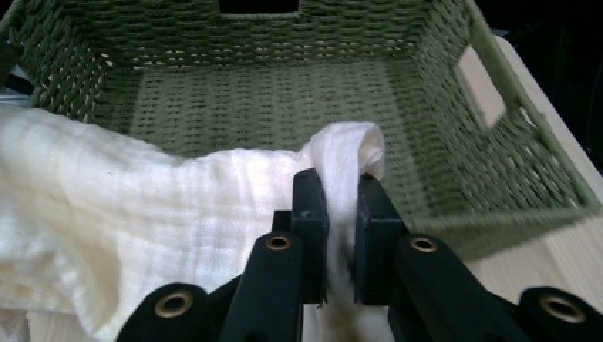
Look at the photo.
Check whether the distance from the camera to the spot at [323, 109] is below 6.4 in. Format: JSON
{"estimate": false}
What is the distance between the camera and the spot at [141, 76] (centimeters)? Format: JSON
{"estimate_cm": 36.4}
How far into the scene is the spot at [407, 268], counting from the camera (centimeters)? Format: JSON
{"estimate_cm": 6.2}
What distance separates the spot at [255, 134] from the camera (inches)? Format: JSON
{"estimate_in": 13.0}
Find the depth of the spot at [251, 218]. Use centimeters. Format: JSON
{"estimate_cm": 9.0}
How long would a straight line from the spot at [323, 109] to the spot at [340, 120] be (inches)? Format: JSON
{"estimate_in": 1.0}
